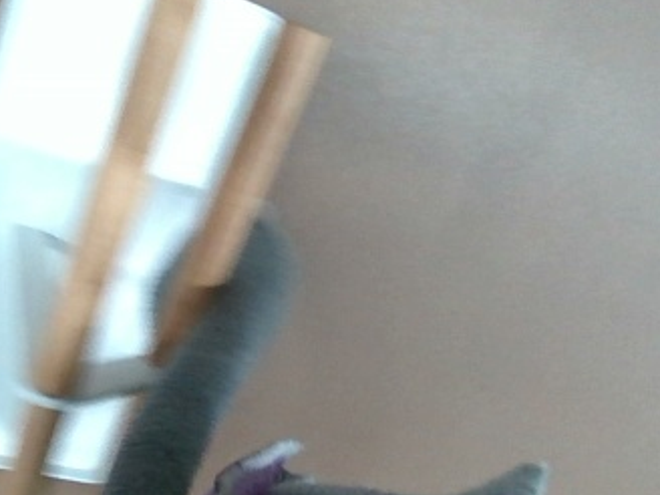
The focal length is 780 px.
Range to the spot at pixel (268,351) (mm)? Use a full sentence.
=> The spot at pixel (268,351) lies at roughly 396 mm from the camera.
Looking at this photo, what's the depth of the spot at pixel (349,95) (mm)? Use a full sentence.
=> In camera coordinates, the spot at pixel (349,95) has a depth of 358 mm.
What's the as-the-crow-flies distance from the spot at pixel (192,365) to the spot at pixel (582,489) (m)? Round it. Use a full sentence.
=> The segment joining the spot at pixel (192,365) and the spot at pixel (582,489) has a length of 0.39 m.
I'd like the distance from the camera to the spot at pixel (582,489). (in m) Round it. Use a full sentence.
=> The spot at pixel (582,489) appears at a camera distance of 0.52 m.
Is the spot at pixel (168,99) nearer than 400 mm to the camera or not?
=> yes
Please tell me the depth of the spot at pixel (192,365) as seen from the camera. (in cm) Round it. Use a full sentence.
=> The camera sees the spot at pixel (192,365) at a depth of 22 cm.
